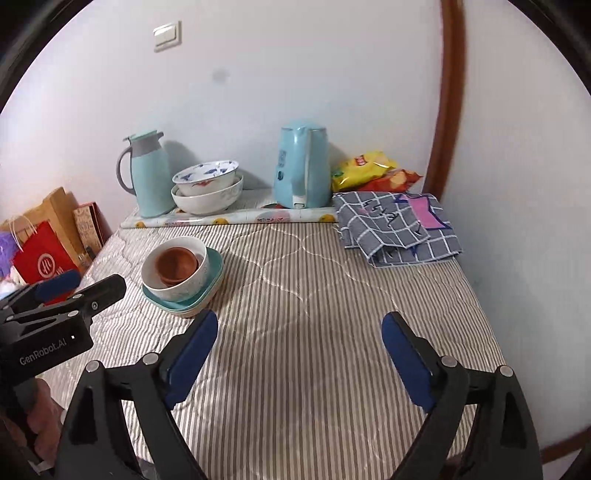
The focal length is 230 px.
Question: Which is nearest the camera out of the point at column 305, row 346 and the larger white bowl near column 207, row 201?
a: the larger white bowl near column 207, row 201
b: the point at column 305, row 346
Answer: b

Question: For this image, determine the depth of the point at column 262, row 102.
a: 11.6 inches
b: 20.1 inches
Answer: b

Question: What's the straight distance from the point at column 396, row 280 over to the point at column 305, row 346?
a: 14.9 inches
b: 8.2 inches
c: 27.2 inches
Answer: b

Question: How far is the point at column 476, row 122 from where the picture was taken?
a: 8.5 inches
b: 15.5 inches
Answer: b

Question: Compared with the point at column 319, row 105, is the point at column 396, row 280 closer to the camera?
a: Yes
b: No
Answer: a

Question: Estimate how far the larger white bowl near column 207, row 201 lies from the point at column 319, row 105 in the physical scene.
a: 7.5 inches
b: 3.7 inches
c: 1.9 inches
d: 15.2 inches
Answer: d

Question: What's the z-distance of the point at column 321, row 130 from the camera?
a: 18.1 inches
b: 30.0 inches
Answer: a

